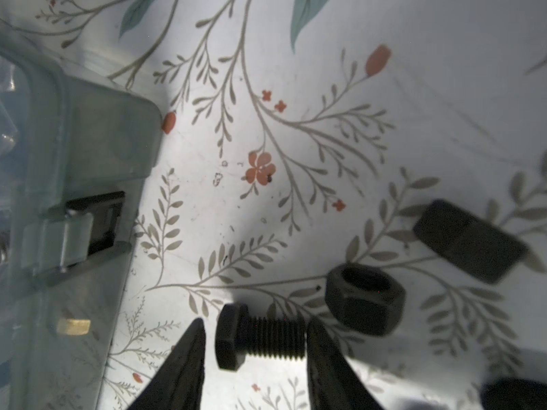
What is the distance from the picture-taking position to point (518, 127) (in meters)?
0.068

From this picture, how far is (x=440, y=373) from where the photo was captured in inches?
3.38

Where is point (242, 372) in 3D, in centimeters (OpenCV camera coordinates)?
(-1.5, 7.7, 11.3)

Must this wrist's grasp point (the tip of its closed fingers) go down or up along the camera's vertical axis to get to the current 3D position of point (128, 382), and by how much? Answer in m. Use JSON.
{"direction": "down", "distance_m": 0.060}

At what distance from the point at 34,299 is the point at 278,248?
9.0 cm

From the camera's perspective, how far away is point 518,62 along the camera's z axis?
65 millimetres

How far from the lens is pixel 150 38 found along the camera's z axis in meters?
0.096

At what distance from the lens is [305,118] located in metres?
0.083

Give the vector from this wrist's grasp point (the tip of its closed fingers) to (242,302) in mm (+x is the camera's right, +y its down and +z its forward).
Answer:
(-6, -7, 11)

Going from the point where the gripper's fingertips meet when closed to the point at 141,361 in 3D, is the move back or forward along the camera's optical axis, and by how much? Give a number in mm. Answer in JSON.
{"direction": "forward", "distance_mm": 42}

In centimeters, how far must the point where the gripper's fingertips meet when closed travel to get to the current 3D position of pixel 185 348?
3.1

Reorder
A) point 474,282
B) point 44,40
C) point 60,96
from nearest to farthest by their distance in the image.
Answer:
1. point 60,96
2. point 474,282
3. point 44,40

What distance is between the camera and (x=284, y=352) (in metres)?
0.093

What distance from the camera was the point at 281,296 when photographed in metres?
0.099

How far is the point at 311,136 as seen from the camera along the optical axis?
84 millimetres

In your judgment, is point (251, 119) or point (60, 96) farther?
point (251, 119)

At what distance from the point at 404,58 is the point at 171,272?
12.7cm

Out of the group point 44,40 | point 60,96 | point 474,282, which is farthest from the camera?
point 44,40

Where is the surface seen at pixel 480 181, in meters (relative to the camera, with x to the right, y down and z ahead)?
(0.060, -0.007, 0.072)

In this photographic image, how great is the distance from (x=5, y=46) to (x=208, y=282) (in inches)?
3.99

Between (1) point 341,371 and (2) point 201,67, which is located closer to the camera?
(1) point 341,371

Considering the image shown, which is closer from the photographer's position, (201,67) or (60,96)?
(60,96)

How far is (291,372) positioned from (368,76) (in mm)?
115

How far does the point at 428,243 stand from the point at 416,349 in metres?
0.044

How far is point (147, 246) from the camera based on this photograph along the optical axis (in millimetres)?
118

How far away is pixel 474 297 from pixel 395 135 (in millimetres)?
54

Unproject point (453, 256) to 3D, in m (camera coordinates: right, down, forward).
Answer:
(0.044, 0.012, 0.060)
